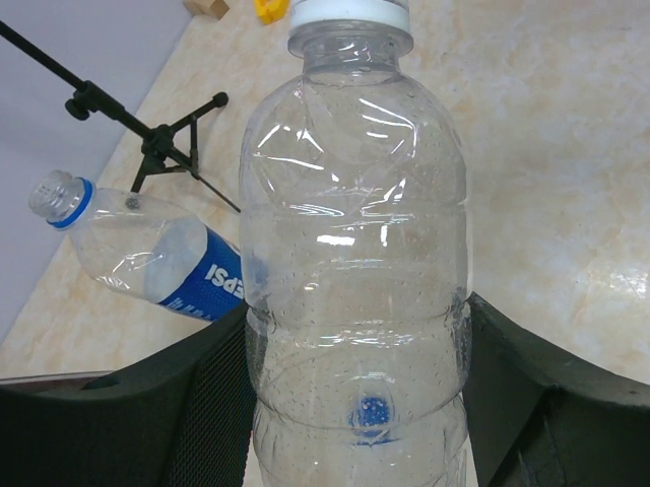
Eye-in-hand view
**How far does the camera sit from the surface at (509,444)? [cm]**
The surface at (509,444) sits about 9 cm away.

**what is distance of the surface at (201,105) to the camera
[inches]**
The depth is 24 in.

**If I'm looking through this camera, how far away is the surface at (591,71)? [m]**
It's roughly 0.37 m from the lens.

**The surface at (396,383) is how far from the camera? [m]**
0.10 m.

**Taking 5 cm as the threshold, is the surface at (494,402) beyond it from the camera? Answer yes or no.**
yes

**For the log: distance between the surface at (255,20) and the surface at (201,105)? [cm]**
It comes to 15 cm.

